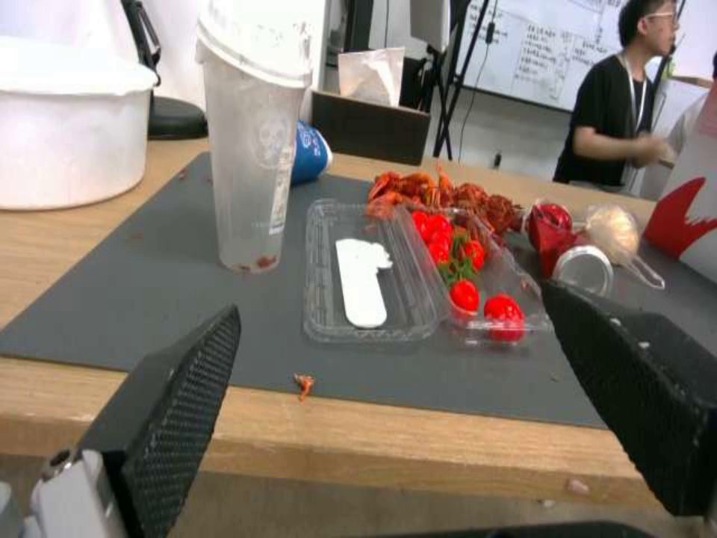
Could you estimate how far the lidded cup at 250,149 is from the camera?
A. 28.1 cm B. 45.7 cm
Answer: A
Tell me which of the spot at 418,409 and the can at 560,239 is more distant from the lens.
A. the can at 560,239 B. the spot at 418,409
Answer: A
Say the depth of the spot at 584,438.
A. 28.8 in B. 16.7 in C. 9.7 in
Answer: C
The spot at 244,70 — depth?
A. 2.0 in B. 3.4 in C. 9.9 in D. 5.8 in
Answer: C
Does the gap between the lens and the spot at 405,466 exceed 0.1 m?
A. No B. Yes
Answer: B
